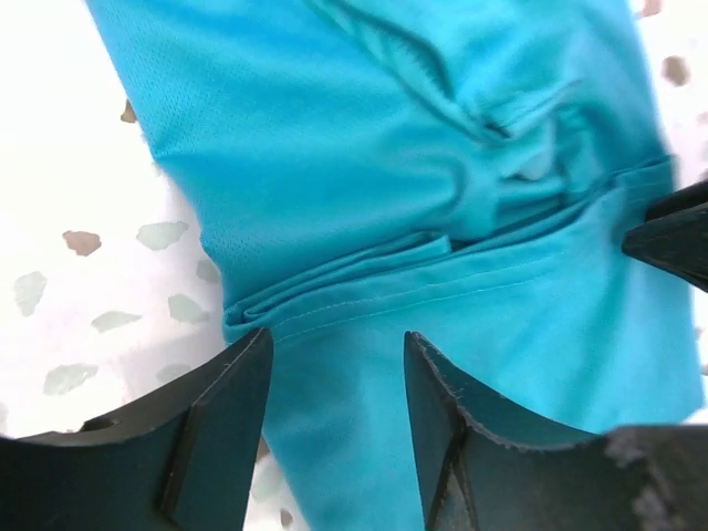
### Please determine how far apart the spot at pixel (479, 491) and the spot at pixel (487, 394) are. (in inches) Just the number.
1.2

### Relative to the spot at pixel (428, 459), how far back does the spot at pixel (298, 385) sit in inches? Just the number.
2.8

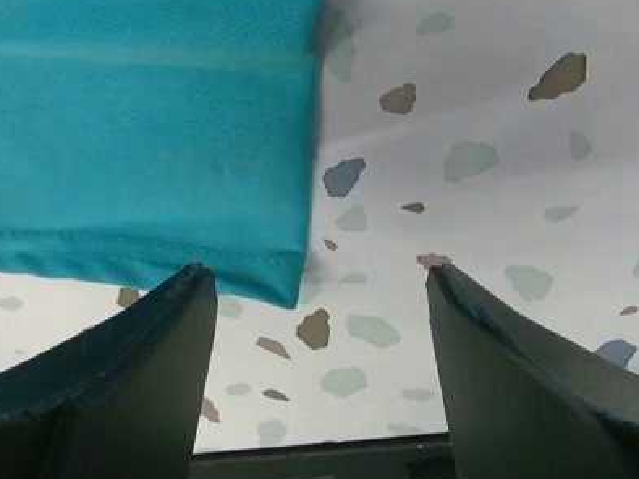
### Please determine how far apart the spot at pixel (198, 154) and the spot at pixel (13, 25) are. (in inches) Just the number.
2.3

### Relative to the spot at pixel (146, 419), how far back does the spot at pixel (400, 457) sit in inches? Just the number.
6.3

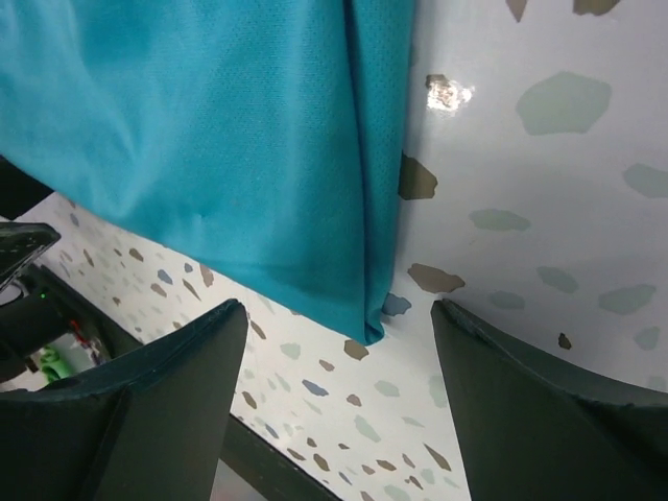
### Please determine how far apart the spot at pixel (563, 26) and the spot at pixel (375, 97) are. (in inches) Just the number.
1.8

### Relative to the spot at pixel (563, 26), how far back does the spot at pixel (392, 404) sit in inches? Just the number.
4.5

